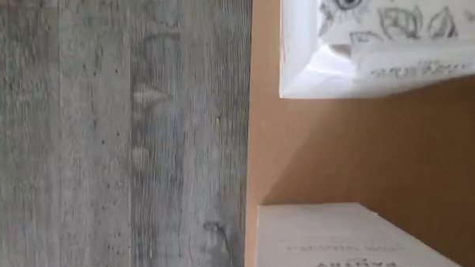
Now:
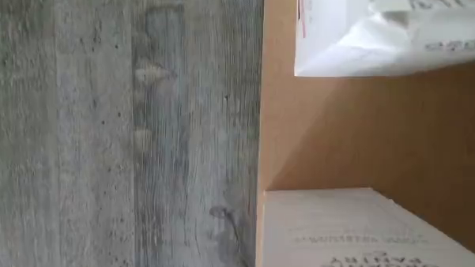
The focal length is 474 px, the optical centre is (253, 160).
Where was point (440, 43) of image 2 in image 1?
[383, 70]
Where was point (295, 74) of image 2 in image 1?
[280, 96]
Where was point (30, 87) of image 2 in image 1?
[35, 108]
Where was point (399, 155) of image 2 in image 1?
[377, 171]
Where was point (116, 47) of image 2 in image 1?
[116, 71]
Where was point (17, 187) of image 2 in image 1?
[21, 203]
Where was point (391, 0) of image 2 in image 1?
[336, 35]
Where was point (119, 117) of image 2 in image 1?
[118, 136]
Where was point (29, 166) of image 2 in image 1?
[32, 182]
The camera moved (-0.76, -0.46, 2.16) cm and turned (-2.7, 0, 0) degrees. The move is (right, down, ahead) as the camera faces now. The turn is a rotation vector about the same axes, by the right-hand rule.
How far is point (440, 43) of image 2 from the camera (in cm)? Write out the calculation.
Same point in image 1: (383, 70)
Lens distortion: small
Without the rotation = (383, 70) rotated by (2.7, 0, 0) degrees = (384, 47)
Parallax in x = 384 − 440 = -56 px
Pixels from centre = 384 − 253 = 131 px
Depth = (focal length × move right − pixels from centre × move ahead) / parallax = (474 × (-0.76) − 131 × 2.16) / (-56) = (-360.24 − 282.96) / (-56) = -643.2 / (-56) = 11.5 cm
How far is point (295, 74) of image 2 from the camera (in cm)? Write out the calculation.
Same point in image 1: (280, 96)
Lens distortion: small
Without the rotation = (280, 96) rotated by (2.7, 0, 0) degrees = (280, 73)
Parallax in x = 280 − 295 = -15 px
Pixels from centre = 280 − 253 = 27 px
Depth = (focal length × move right − pixels from centre × move ahead) / parallax = (474 × (-0.76) − 27 × 2.16) / (-15) = (-360.24 − 58.32) / (-15) = -418.56 / (-15) = 27.9 cm
